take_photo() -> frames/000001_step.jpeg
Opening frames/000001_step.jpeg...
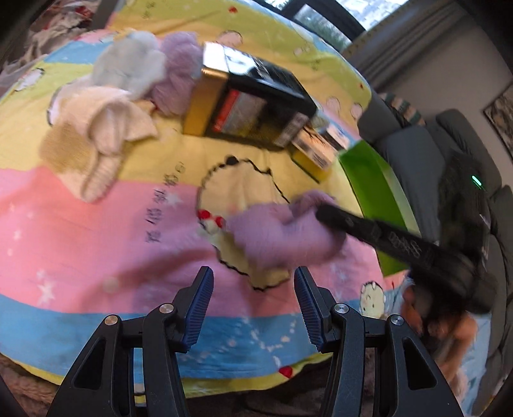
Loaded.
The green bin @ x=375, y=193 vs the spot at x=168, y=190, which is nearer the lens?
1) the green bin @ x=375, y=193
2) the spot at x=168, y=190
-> 2
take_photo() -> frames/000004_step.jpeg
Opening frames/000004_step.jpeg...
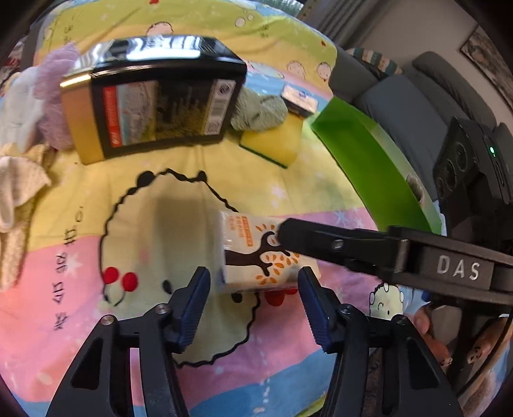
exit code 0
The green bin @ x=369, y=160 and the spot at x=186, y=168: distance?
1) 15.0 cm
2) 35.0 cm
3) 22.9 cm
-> 3
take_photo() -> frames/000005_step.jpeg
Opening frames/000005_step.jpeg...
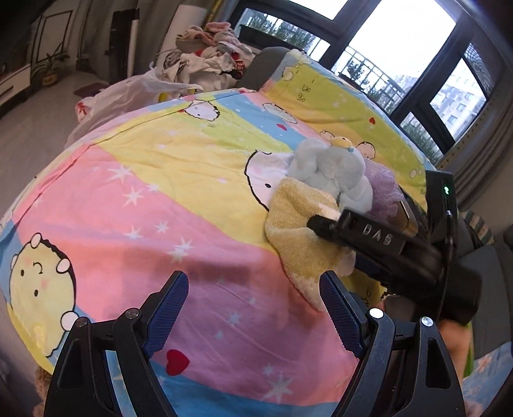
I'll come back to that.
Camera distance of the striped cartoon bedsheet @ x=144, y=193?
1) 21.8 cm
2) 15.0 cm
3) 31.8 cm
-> 2
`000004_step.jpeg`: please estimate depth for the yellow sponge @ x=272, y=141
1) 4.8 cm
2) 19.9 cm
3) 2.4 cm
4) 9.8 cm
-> 2
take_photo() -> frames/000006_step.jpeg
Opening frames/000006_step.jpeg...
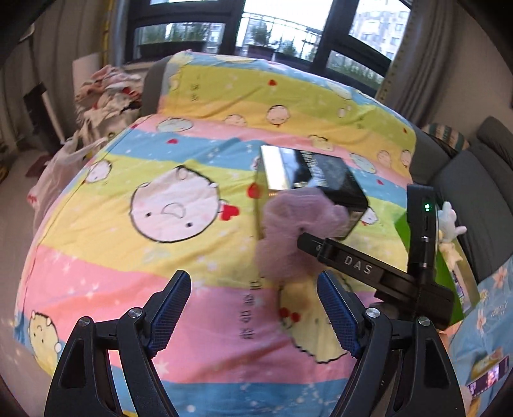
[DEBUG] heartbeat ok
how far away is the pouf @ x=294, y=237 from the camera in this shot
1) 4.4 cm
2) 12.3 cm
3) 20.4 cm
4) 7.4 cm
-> 3
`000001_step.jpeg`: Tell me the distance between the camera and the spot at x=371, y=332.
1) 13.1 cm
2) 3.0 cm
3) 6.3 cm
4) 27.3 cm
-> 3
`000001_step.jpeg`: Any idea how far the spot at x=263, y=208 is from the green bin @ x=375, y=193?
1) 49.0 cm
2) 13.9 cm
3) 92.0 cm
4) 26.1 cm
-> 4
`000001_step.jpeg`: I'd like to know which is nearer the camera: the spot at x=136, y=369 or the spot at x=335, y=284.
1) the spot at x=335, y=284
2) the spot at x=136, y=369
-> 2
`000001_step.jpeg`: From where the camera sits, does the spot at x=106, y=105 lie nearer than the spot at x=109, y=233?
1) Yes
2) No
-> 1
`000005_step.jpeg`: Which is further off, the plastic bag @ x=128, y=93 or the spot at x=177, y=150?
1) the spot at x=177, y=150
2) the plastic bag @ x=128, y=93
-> 2
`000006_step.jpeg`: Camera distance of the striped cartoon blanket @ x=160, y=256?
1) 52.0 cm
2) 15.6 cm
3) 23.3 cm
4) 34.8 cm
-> 3
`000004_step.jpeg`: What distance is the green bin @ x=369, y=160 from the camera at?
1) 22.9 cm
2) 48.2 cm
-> 1
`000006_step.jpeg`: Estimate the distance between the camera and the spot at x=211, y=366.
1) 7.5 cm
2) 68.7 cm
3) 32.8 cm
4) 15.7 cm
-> 4
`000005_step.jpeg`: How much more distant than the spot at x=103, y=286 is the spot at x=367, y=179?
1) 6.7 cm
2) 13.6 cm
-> 2
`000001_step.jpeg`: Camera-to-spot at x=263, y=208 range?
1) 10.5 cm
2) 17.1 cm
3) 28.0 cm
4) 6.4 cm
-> 2
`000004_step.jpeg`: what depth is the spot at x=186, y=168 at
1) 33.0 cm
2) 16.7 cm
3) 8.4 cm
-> 2
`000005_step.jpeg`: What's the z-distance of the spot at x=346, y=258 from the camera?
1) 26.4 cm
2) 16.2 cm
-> 2
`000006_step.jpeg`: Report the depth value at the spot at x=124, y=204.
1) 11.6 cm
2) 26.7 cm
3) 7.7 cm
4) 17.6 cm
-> 2
